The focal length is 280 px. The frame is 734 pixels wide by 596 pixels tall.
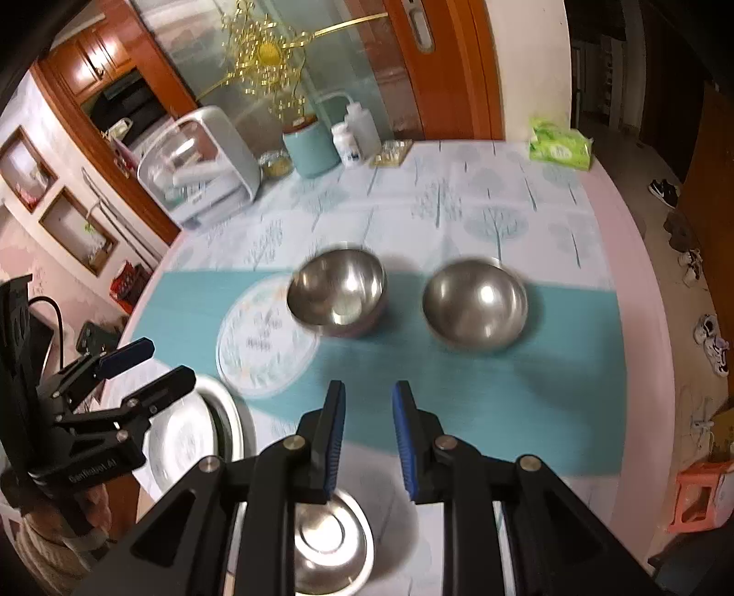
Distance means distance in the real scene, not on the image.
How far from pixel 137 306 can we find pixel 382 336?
2.448 feet

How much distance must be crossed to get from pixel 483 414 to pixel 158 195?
82.8 cm

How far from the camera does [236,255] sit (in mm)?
535

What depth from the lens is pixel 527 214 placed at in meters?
0.366

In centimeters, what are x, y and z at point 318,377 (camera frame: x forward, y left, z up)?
(34.3, 6.3, -7.7)

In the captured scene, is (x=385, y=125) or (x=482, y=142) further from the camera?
(x=385, y=125)

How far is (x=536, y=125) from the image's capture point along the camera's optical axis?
393 mm

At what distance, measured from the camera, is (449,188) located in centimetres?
44.3

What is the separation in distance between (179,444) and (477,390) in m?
0.435

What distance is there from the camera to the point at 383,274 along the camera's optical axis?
30.6cm

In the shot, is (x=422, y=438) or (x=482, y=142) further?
(x=482, y=142)

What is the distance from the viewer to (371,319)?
30.5cm

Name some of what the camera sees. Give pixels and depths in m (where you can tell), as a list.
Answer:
- steel dish (328, 537): 0.237 m
- round table (610, 220)
- clear patterned plate (266, 344)
- white-rimmed plate (202, 431): 0.333 m

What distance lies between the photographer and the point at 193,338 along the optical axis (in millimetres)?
456

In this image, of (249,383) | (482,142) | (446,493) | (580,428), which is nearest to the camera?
(446,493)

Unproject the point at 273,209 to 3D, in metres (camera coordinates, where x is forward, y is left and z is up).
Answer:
(0.581, 0.217, 0.243)

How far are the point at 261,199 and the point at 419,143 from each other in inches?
16.09

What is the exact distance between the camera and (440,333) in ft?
0.878
